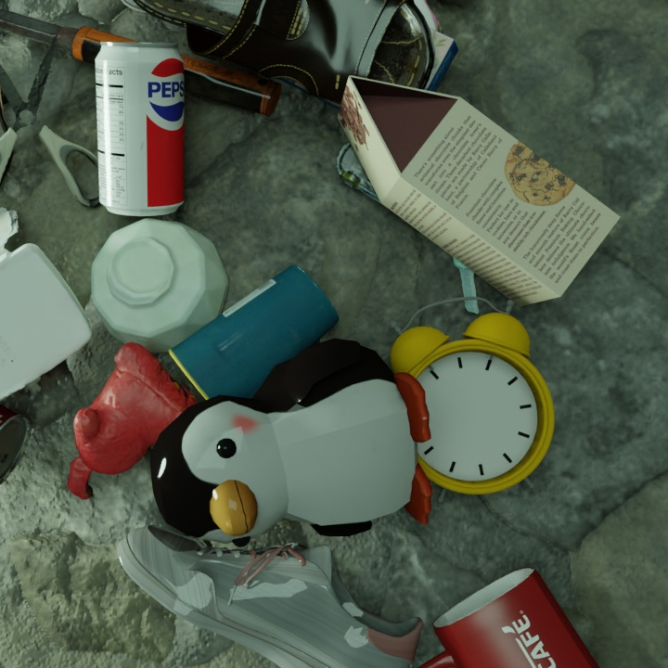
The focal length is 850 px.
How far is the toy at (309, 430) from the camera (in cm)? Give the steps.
Endpoints: (156, 440), (428, 440)
Physical size ≈ 19.5 cm
Apparent size = 428 − 156 = 272 px
Distance = focal length × physical size / apparent size = 850 × 19.5 / 272 = 60.9 cm
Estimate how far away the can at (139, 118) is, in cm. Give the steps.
Endpoints: (139, 42), (139, 217)
Physical size ≈ 14.2 cm
Apparent size = 217 − 42 = 175 px
Distance = focal length × physical size / apparent size = 850 × 14.2 / 175 = 69.0 cm
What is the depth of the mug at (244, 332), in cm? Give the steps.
Endpoints: (192, 386), (325, 293)
Physical size ≈ 12.8 cm
Apparent size = √((325 − 192)² + (386 − 293)²) = 162 px
Distance = focal length × physical size / apparent size = 850 × 12.8 / 162 = 67.2 cm
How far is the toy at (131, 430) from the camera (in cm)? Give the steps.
Endpoints: (172, 378), (67, 488)
Physical size ≈ 12.0 cm
Apparent size = √((172 − 67)² + (488 − 378)²) = 152 px
Distance = focal length × physical size / apparent size = 850 × 12.0 / 152 = 67.1 cm
